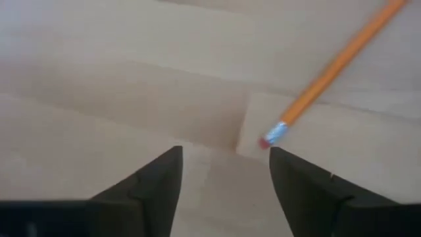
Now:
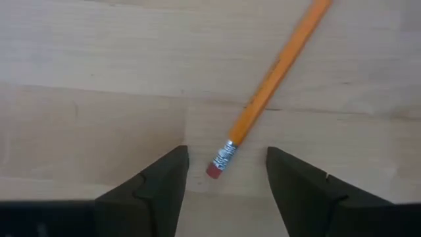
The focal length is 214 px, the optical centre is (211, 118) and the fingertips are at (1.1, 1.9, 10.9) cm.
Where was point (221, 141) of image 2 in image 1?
[274, 122]
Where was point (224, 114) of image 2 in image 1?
[280, 102]
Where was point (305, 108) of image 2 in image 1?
[350, 105]
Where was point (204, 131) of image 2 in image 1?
[262, 112]
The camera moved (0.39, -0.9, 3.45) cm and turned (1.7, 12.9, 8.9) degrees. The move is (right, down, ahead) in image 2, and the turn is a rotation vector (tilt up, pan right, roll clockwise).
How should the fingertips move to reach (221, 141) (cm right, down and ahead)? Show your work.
Match in image 1: (274, 122)
Lens distortion: small
Corrected for the turn = (274, 122) rotated by (-1.7, -12.9, -8.9) degrees = (225, 122)
Shift in y = 122 - 141 = -19 px
Pixels from centre = 122 - 118 = 4 px
Depth = (focal length * move down - pixels from centre * move ahead) / shift = (214 * (-0.9) - 4 * 3.45) / (-19) = (-192.6 - 13.8) / (-19) = -206.4 / (-19) = 10.9 cm
Right of the camera = (x - centre x) * depth / focal length = (221 - 211) * 10.9 / 214 = 0.5 cm
Down from the camera = (y - centre y) * depth / focal length = (141 - 118) * 10.9 / 214 = 1.2 cm
From the fingertips = (right, down, depth) - fingertips = (0.5, 1.2, 10.9) - (1.1, 1.9, 10.9) = (-0.6, -0.7, 0.0) cm
If I closed now, would that point be between the fingertips? yes
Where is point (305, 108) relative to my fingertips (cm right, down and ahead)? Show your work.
Match in image 1: (350, 105)
Lens distortion: small, but the shift is too small to rely on once the turn is undone
Depth: about 10.8 cm
Right of the camera = (x - centre x) * depth / focal length = (305 - 211) * 10.8 / 214 = 4.7 cm
Down from the camera = (y - centre y) * depth / focal length = (108 - 118) * 10.8 / 214 = -0.5 cm
From the fingertips = (right, down, depth) - fingertips = (4.7, -0.5, 10.8) - (1.1, 1.9, 10.9) = (3.6, -2.4, -0.1) cm
If I closed now, would that point be between the fingertips? no
